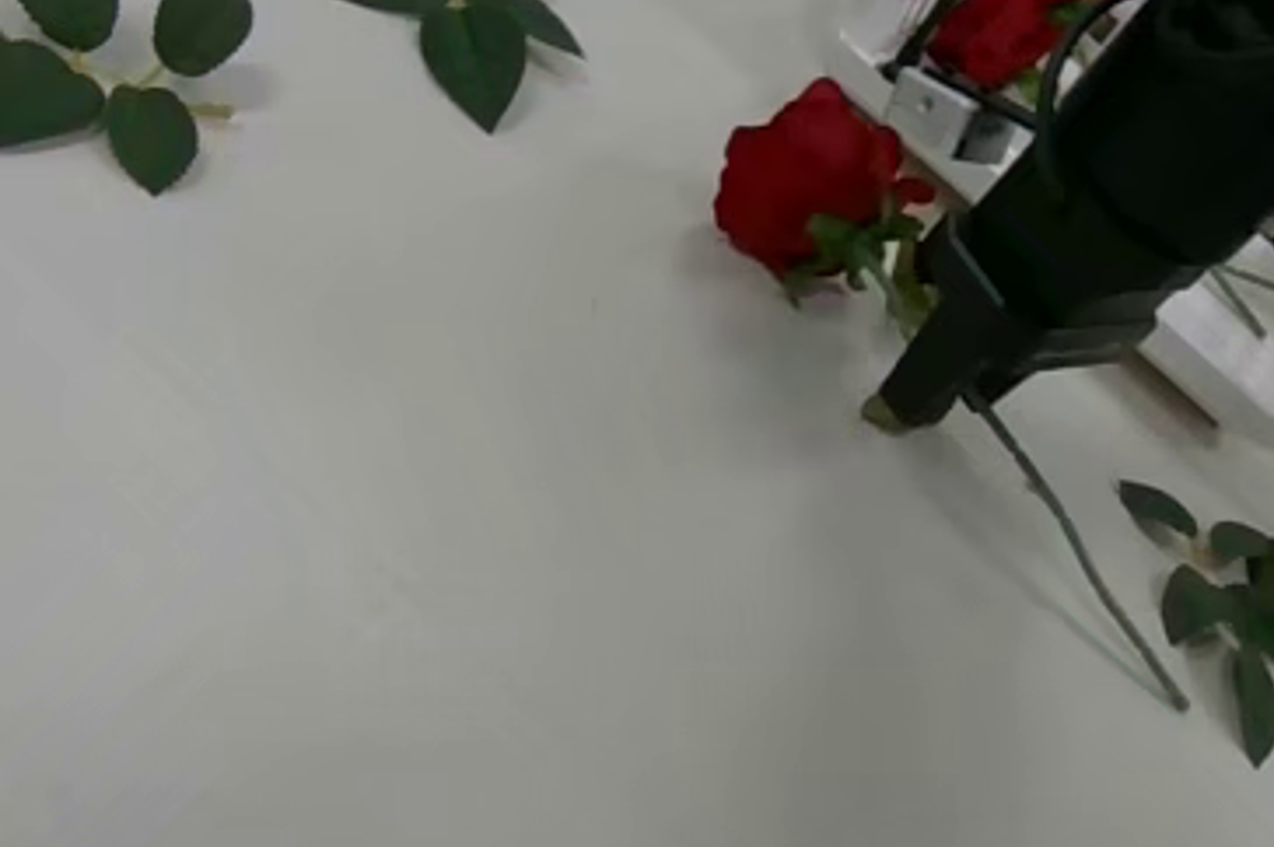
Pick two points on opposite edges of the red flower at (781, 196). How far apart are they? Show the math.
Real size: about 8.5 cm
Edges: (722, 234), (888, 130)
Size in the image = sqrt((888 - 722)^2 + (234 - 130)^2) = 196 px
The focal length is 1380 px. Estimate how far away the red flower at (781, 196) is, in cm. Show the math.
Distance = focal length * real size / size in the image = 1380 * 8.5 / 196 = 59.8 cm
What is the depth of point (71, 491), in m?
0.353
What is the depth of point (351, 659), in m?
0.367
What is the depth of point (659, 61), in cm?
69.6
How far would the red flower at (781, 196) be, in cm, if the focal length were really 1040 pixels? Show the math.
Distance = focal length * real size / size in the image = 1040 * 8.5 / 196 = 45.1 cm
